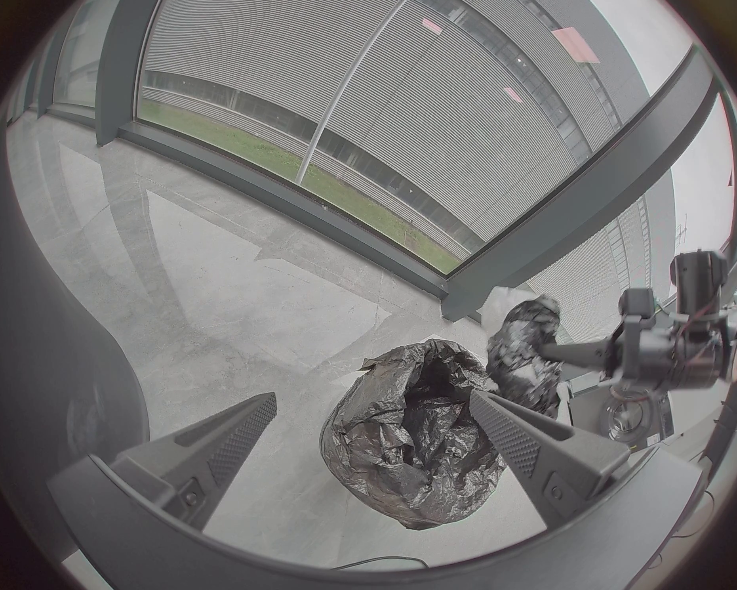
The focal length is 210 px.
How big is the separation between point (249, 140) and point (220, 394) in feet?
2.04

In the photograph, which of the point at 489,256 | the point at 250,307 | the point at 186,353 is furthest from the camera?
the point at 489,256

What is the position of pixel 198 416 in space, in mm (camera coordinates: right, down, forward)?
(-281, 201, 249)

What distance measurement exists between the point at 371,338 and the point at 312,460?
0.996ft

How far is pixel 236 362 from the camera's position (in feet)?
1.07

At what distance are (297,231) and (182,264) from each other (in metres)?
0.31

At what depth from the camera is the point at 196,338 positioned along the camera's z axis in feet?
1.00

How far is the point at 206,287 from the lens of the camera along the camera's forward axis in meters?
0.35

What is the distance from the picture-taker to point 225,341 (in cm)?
33.2

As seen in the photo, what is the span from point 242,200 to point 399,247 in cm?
51.1

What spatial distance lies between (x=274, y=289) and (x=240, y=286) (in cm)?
7.6

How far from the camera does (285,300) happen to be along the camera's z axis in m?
0.44

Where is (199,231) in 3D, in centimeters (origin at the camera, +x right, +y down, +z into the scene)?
(-40.3, -14.8, 39.0)

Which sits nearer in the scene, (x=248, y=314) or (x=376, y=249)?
(x=248, y=314)

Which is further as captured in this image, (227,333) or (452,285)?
(452,285)

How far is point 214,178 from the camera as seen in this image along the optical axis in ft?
1.53

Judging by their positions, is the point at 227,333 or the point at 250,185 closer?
the point at 227,333

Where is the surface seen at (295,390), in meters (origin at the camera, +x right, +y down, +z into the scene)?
(-0.139, 0.182, 0.360)

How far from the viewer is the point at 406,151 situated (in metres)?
0.45

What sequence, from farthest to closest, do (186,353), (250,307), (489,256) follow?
(489,256) → (250,307) → (186,353)

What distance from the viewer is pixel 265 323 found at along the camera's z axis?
0.39 meters

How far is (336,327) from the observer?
0.48 m

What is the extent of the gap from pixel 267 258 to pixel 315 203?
229 mm
